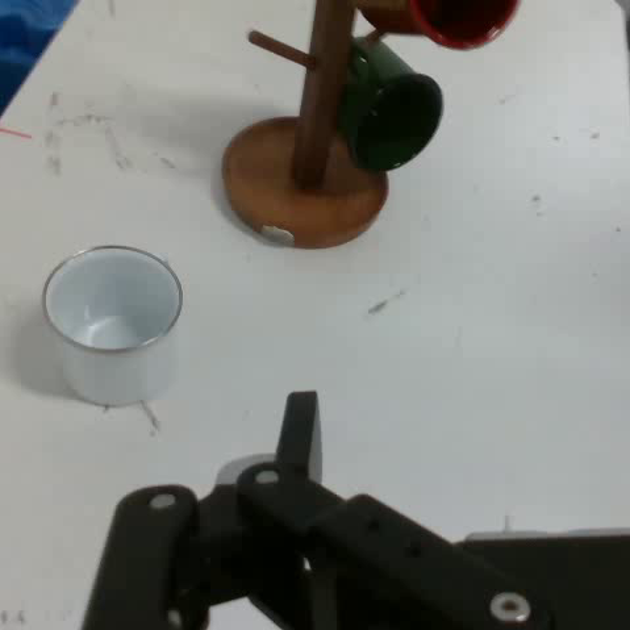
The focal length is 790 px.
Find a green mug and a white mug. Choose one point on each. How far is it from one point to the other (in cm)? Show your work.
Green mug: pixel (391, 108), depth ≈ 63.6 cm
White mug: pixel (113, 296), depth ≈ 55.0 cm
Gap across the image ≈ 24.7 cm
Depth gap = 63.6 - 55.0 = 8.6 cm
Total distance = √(gap across the image² + depth gap²) = √(24.7² + 8.6²) = 26.2 cm
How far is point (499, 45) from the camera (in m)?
0.913
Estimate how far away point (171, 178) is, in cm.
68.5
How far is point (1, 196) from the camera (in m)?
0.634
